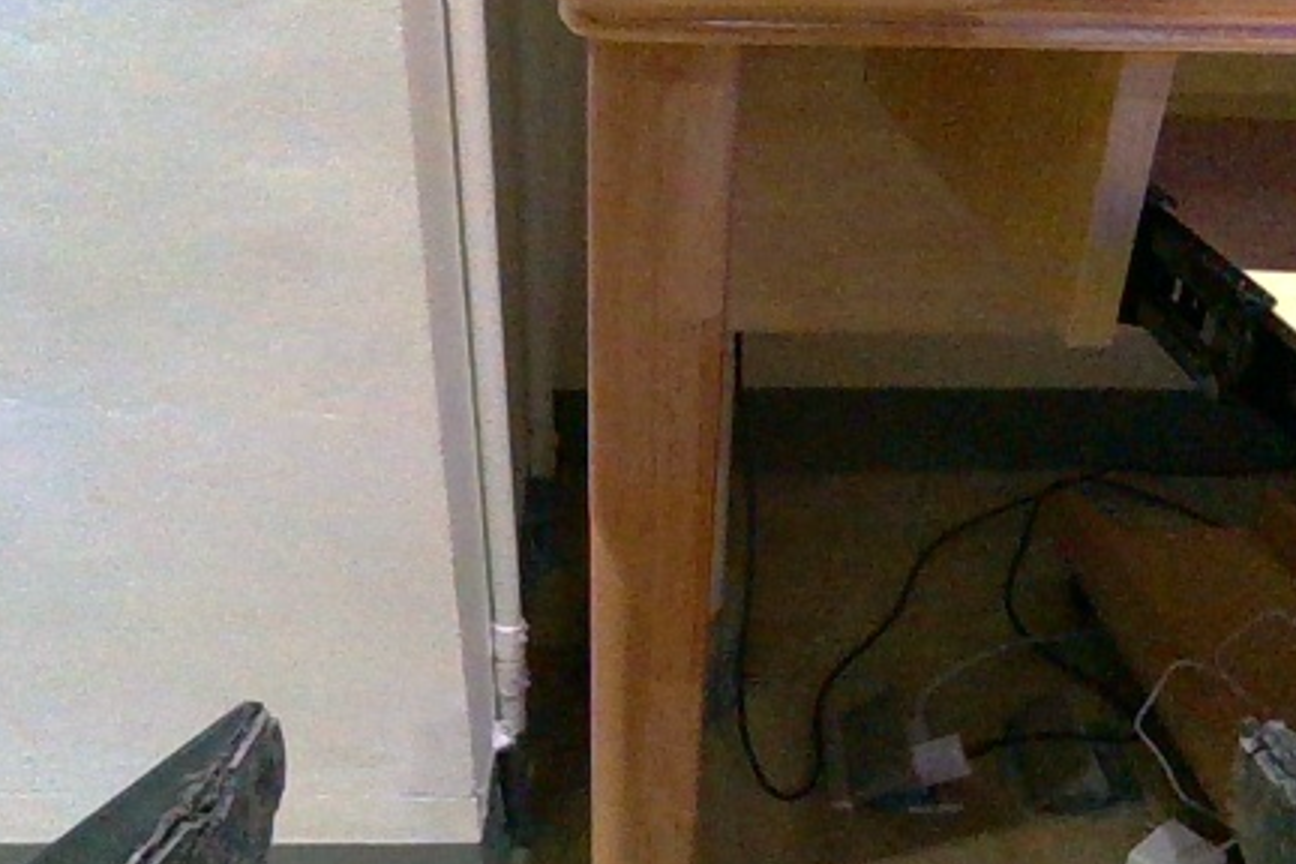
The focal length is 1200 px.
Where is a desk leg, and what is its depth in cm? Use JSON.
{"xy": [661, 97], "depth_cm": 29.5}
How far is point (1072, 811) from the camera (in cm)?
106.3
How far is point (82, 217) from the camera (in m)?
0.607
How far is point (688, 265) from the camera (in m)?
0.323
